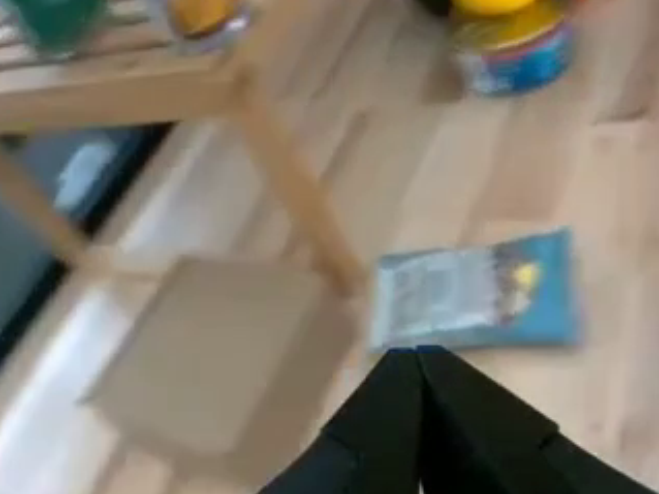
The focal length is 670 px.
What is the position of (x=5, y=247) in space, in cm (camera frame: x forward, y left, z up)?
(208.1, 100.6, -0.1)

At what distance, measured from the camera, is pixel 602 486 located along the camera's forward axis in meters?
0.062

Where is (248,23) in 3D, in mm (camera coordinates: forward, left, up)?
(319, 38, 105)

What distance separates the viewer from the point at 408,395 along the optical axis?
8.5 centimetres

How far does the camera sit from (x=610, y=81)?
460 millimetres

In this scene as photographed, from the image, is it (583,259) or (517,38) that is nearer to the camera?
(583,259)

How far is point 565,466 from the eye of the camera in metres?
0.066

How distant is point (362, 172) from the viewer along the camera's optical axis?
0.491 m

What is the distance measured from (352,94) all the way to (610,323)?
0.308 meters

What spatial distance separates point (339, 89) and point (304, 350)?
0.947 ft

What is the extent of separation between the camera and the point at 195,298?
0.383m

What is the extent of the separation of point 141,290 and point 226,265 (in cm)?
13.1

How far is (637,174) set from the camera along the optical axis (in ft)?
1.303

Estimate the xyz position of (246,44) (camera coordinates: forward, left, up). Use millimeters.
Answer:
(311, 38, 93)

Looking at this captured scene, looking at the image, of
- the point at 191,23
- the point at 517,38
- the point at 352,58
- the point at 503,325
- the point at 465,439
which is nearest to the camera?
the point at 465,439

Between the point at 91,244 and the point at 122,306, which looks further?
the point at 91,244

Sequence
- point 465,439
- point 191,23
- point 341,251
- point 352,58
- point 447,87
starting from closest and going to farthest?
1. point 465,439
2. point 191,23
3. point 341,251
4. point 447,87
5. point 352,58

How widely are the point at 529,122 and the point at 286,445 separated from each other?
27.2cm

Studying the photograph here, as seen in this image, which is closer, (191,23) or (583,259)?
(191,23)

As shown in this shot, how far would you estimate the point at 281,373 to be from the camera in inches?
13.52

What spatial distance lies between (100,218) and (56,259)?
0.168 feet

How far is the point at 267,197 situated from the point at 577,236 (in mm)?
233

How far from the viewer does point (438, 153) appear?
0.475m
